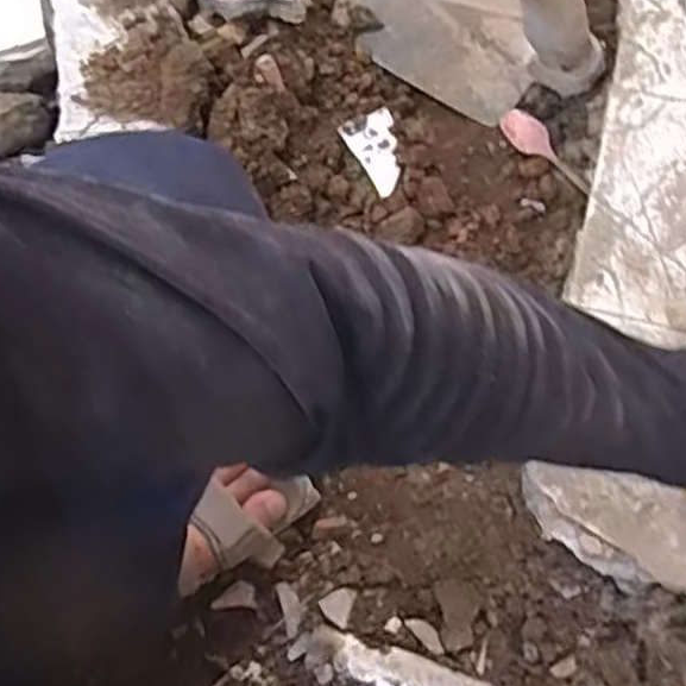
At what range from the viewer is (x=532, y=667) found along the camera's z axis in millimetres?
708

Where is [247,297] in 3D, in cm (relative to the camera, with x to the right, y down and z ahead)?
(-2.9, -1.4, 24.5)

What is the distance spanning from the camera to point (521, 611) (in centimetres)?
71.1

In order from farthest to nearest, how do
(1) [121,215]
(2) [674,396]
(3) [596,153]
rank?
(3) [596,153]
(2) [674,396]
(1) [121,215]

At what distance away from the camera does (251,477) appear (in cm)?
69.9

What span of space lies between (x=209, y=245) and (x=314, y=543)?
52.6cm

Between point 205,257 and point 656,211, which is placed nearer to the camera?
point 205,257

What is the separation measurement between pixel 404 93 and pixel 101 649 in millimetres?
586

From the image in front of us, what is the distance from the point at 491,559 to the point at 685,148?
1.276ft

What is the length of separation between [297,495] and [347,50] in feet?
1.402

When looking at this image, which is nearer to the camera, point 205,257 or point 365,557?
point 205,257

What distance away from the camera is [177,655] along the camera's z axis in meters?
0.704

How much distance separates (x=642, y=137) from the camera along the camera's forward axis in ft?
2.281

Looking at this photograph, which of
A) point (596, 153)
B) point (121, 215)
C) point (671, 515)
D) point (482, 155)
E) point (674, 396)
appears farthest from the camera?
point (482, 155)

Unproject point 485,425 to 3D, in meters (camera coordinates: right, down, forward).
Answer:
(0.057, 0.033, 0.331)

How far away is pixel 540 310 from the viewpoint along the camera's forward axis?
1.119 ft

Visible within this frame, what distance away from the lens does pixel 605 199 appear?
691 mm

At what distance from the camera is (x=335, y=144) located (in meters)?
0.785

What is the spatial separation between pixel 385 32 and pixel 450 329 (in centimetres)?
59.2

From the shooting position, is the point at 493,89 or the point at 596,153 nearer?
the point at 596,153

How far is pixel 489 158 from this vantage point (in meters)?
0.782

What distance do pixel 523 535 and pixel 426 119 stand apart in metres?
0.406

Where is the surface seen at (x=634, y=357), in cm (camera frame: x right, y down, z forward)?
(13.0, 0.6, 37.1)
